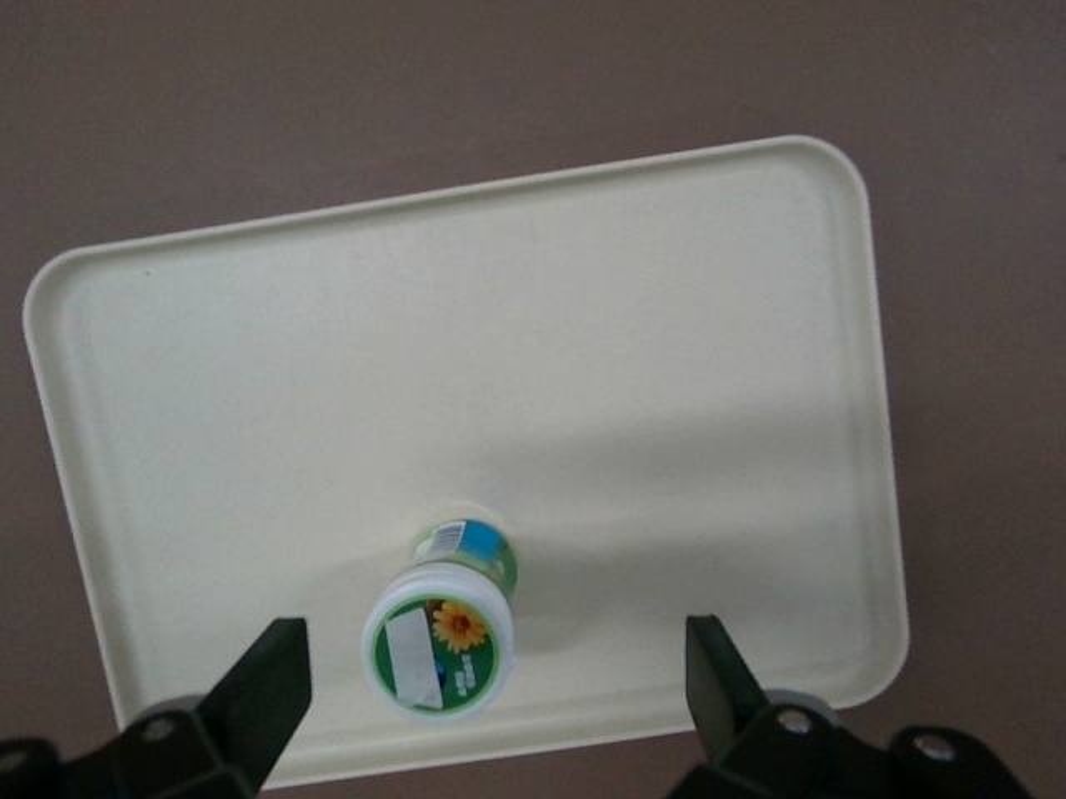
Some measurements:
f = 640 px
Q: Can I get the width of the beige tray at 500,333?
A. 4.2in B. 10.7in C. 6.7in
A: B
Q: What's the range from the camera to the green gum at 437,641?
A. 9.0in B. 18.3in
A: A
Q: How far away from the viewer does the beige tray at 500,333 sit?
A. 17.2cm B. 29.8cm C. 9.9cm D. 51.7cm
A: B
